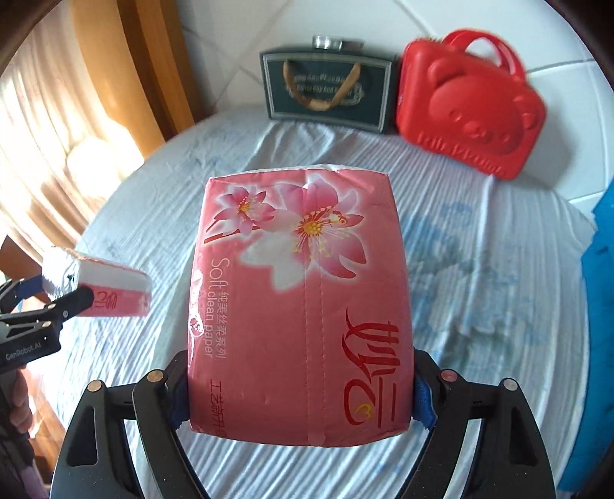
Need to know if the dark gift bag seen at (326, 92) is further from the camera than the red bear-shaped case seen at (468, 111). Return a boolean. true
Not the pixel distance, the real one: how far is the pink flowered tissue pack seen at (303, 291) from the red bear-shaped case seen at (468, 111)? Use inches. It's about 17.8 inches.
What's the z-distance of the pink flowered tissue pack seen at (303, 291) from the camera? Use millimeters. 85 millimeters, roughly.
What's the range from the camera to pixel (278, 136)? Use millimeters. Estimated at 432 millimeters.
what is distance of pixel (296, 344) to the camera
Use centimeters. I'd say 7.9 centimeters.
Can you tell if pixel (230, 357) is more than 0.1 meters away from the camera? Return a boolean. false
